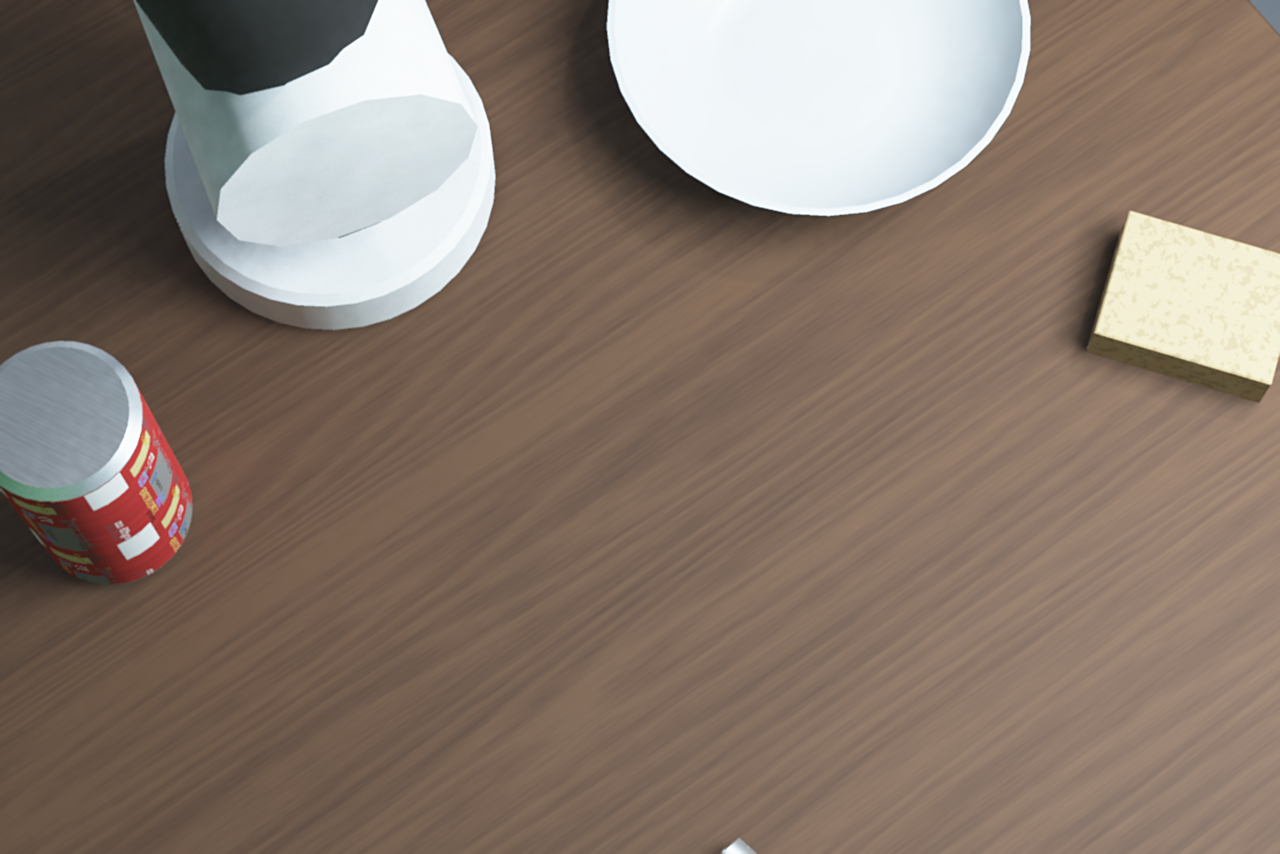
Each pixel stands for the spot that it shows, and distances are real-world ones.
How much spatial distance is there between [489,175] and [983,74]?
0.226 meters

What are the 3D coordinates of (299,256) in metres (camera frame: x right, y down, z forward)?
(-0.147, -0.074, 1.099)

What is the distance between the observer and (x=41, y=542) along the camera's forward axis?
1055mm

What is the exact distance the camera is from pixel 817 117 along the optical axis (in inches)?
45.44

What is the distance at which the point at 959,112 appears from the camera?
3.739 feet

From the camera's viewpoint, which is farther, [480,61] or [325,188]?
[480,61]

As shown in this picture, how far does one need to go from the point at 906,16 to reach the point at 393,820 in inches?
17.06

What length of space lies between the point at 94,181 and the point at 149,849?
12.04 inches

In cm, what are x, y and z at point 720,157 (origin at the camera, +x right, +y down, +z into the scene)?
(3.6, -12.0, 113.5)

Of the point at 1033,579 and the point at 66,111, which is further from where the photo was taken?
the point at 66,111

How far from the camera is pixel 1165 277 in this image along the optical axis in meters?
1.105

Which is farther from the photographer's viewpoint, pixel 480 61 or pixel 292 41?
pixel 480 61

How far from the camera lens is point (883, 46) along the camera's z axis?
45.91 inches

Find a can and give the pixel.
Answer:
(89, 464)

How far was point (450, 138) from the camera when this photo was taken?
1.017 metres

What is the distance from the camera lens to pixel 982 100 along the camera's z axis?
113.4cm

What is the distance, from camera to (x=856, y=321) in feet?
3.690

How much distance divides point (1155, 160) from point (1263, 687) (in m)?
0.246
